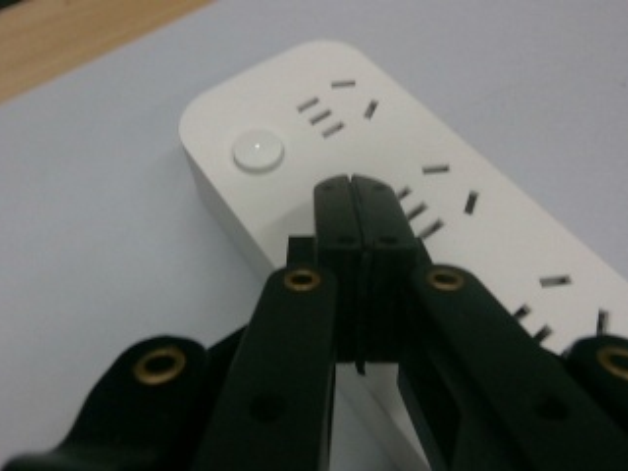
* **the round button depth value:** 12.3 centimeters
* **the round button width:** 1.5 centimeters
